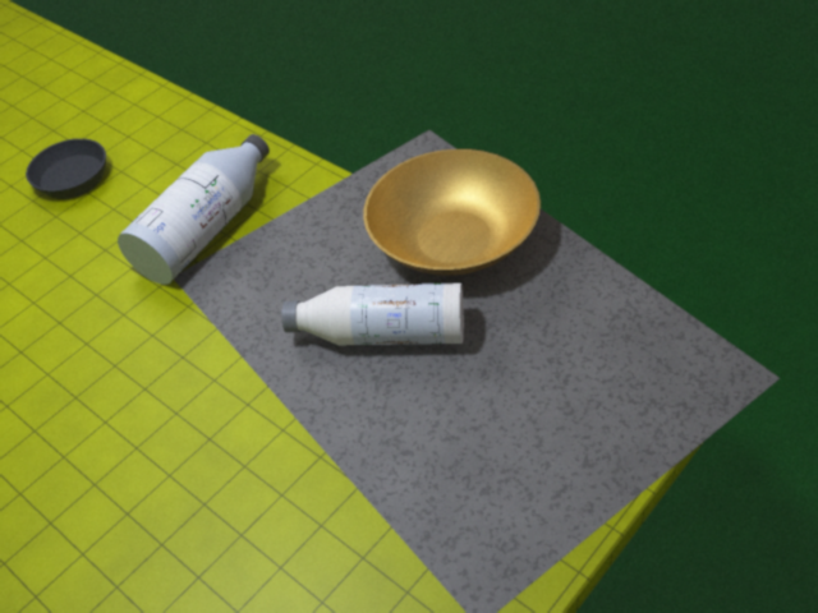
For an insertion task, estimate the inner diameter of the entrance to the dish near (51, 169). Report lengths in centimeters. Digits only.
8.9
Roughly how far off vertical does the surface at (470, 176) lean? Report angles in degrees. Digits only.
41
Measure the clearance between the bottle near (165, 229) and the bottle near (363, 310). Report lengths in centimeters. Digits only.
13.4
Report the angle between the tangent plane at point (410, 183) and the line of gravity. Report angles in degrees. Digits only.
38
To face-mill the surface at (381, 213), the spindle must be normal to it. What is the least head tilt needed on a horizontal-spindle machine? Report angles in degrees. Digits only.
37
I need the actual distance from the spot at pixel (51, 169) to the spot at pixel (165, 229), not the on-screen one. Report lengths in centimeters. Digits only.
27.1
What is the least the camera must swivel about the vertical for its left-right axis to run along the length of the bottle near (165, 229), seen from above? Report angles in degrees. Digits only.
60
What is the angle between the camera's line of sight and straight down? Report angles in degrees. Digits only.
42
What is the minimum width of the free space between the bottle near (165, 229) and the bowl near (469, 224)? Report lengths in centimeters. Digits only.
13.8
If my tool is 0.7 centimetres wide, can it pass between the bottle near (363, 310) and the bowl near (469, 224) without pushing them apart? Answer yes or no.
yes
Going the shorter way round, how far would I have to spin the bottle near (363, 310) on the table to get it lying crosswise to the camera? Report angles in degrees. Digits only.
4
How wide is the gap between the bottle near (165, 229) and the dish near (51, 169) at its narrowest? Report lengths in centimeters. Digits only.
12.6
